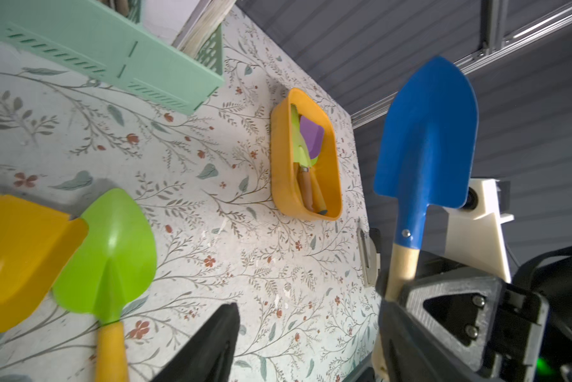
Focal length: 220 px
Input: Suppose the green shovel gets packed so it sits right over the purple blade. In the photo, does the green shovel move left or right?
Output: right
Input: Starting from the centre of the picture, which direction leads away from the green shovel, left or right?
Output: right
Input: For an observer way out past the purple blade and the green shovel, facing the camera, which would be the foreground object, the green shovel or the purple blade?
Output: the purple blade
Input: Suppose the image is a map with north at the bottom. Is the green shovel north of the purple blade?
Output: yes
